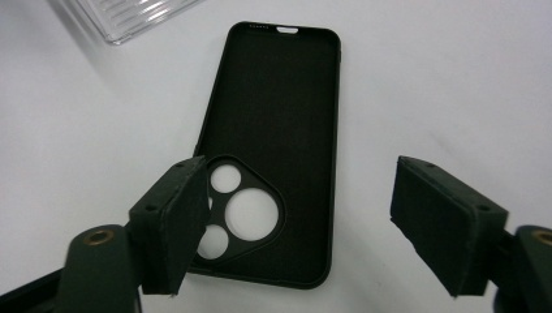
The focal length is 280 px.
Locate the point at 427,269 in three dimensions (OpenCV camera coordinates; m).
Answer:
(0.078, 0.058, 0.145)

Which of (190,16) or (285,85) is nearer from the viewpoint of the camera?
(285,85)

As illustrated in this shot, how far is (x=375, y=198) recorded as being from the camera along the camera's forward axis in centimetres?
16.0

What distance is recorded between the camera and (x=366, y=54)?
0.665 feet

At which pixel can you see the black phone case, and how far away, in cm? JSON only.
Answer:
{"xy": [276, 150], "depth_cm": 17.0}

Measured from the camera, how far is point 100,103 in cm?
18.5

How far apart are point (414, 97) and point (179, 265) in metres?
0.177

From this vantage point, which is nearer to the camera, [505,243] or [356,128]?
[505,243]

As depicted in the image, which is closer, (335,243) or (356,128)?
(335,243)

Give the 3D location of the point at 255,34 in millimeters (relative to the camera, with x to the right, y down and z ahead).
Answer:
(-14, -90, 208)

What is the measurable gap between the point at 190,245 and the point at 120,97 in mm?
146

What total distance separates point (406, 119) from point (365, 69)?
4.5cm

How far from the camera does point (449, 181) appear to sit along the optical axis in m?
0.077

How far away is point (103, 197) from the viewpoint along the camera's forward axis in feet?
0.524

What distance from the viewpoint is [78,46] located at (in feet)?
0.673

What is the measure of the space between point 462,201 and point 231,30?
187 mm

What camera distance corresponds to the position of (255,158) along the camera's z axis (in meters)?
0.168

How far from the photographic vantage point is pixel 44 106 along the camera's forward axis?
18.4 centimetres
